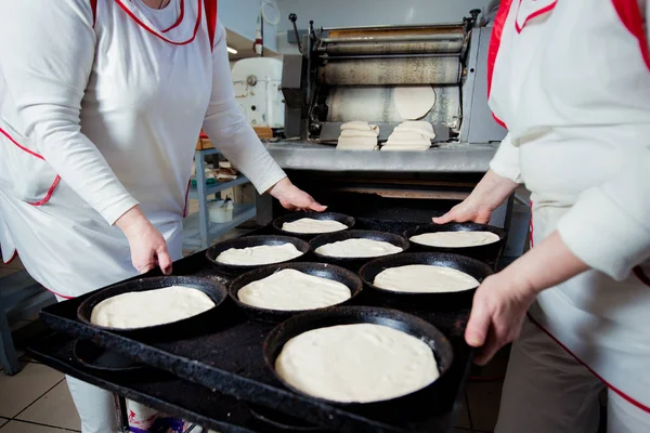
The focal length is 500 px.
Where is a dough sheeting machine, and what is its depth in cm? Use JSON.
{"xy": [386, 68], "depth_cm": 183.9}
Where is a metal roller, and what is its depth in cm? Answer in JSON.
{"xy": [391, 71], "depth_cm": 184.2}
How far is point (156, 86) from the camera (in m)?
0.90
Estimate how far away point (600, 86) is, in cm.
63.7
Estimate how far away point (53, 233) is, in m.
0.93
